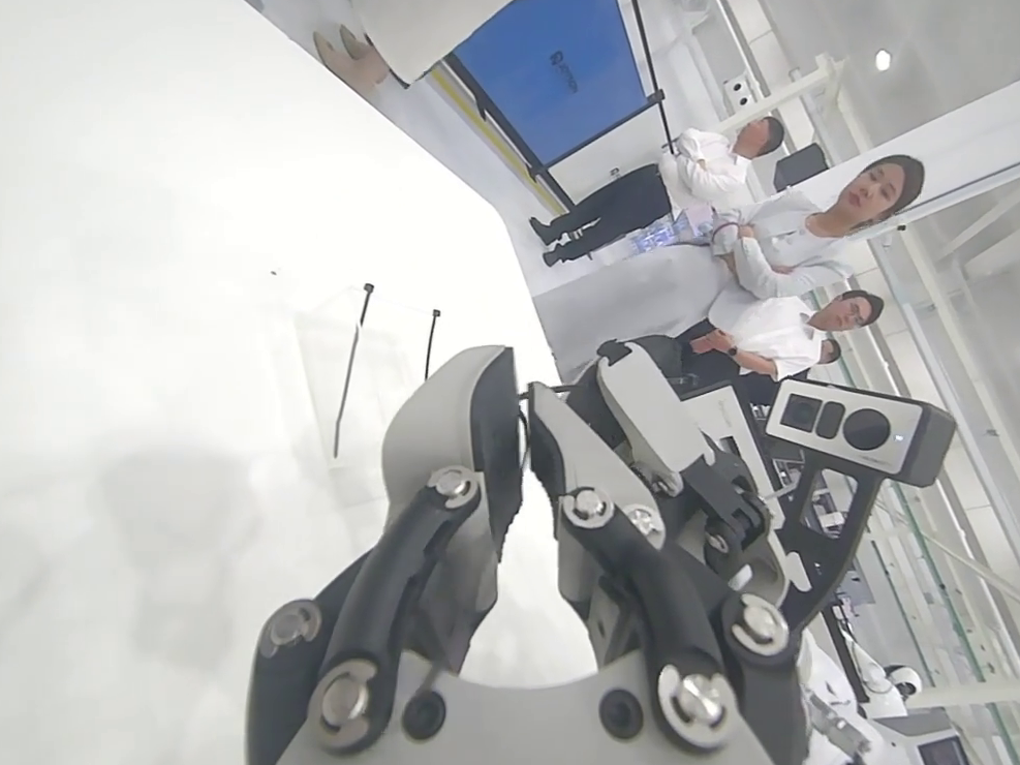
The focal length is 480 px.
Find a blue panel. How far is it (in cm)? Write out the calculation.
Pixel: (550, 65)
Edges: (494, 105), (623, 27)
Size in pixels = √((623 − 494)² + (105 − 27)²) = 151 px
Actual size ≈ 74.8 cm
Depth = focal length × actual size ÷ size in pixels = 480 × 74.8 ÷ 151 = 237.8 cm
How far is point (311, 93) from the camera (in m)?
0.367
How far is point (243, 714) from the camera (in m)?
0.183
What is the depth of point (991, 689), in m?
3.125
